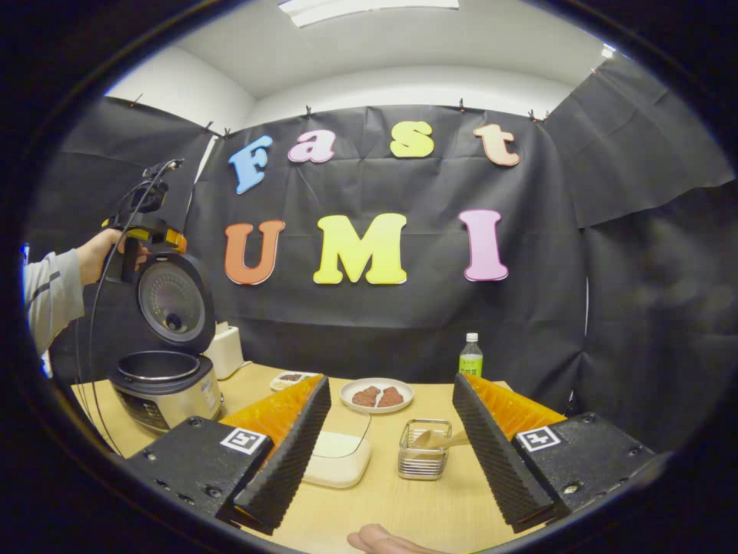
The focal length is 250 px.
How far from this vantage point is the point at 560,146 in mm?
726

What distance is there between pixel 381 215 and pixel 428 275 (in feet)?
1.043

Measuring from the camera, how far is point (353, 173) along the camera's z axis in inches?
37.49

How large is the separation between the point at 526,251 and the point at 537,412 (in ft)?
2.936

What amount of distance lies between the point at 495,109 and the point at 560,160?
465mm

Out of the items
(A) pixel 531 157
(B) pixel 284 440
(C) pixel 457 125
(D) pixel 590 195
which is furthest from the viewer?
(C) pixel 457 125

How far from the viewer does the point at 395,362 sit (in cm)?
84.2

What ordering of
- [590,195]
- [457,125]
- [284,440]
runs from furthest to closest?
[457,125], [590,195], [284,440]

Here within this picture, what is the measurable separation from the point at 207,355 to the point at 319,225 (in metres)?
0.673

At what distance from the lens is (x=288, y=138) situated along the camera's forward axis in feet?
3.325

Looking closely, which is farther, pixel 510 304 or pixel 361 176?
pixel 361 176

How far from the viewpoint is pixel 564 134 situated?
2.171 ft

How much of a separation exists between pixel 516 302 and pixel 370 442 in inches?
28.21

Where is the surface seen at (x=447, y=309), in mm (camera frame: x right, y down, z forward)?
(273, 129, 827)

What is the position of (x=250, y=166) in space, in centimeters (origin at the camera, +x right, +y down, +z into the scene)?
(-60.3, -62.2, 102.2)

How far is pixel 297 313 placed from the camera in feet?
3.001

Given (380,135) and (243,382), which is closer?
(243,382)

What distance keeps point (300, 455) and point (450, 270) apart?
83.4cm

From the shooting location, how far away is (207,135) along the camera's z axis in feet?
3.238

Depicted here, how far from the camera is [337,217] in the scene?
947mm

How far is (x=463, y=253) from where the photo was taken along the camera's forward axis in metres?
0.835

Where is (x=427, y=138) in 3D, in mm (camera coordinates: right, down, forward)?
(243, -702, 919)

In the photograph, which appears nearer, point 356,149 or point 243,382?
point 243,382
